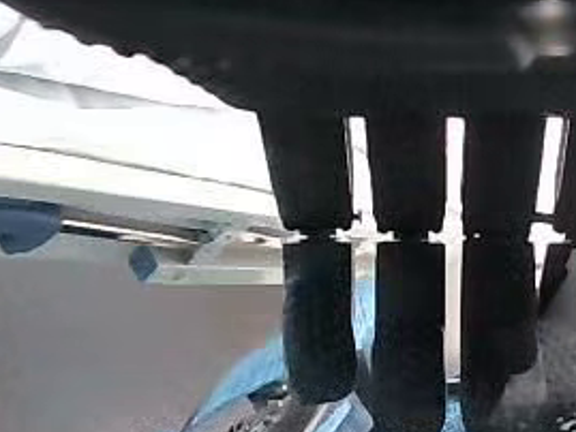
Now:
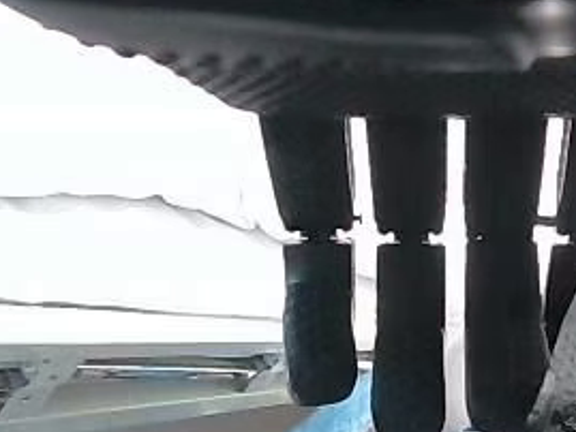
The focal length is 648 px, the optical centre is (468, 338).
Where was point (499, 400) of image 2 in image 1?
moved
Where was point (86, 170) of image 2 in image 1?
hidden
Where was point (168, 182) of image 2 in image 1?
hidden
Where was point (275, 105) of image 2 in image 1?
on the gripper
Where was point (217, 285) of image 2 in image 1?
hidden
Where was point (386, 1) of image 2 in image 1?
on the gripper
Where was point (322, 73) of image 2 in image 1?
on the gripper
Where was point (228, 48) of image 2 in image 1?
on the gripper
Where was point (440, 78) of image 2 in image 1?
on the gripper
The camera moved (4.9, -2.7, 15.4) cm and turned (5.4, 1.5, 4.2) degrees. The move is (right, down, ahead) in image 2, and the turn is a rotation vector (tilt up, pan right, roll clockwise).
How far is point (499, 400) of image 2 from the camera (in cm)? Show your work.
Same point in image 1: it moved, so can't triangulate
Depth ≈ 12.5 cm
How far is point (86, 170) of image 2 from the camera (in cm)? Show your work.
Same point in image 1: hidden, so can't triangulate
Depth ≈ 26.4 cm
